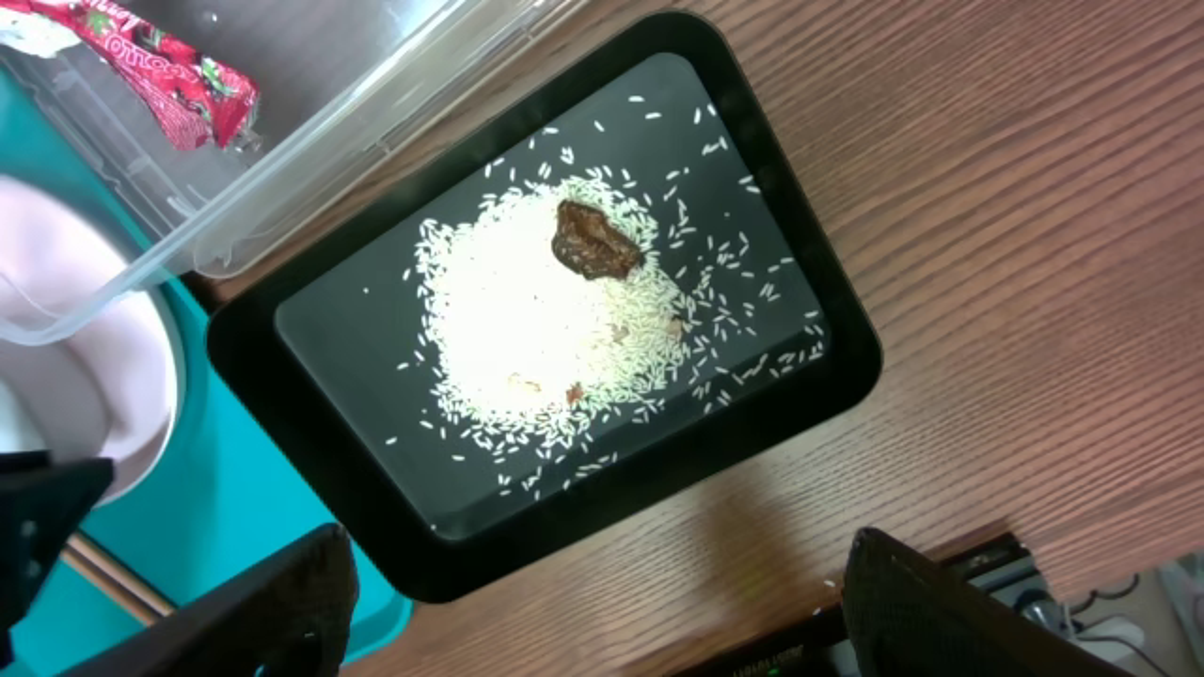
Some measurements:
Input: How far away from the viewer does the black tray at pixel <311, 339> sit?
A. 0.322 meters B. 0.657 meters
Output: A. 0.322 meters
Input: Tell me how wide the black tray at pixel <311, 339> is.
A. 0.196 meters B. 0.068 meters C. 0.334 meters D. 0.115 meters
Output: A. 0.196 meters
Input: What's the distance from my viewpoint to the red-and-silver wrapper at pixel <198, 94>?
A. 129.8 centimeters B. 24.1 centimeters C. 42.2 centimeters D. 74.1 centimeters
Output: B. 24.1 centimeters
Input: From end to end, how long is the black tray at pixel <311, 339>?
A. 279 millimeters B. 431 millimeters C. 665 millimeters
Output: A. 279 millimeters
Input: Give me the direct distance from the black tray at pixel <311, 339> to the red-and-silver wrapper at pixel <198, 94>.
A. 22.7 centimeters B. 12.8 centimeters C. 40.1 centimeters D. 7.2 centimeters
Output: B. 12.8 centimeters
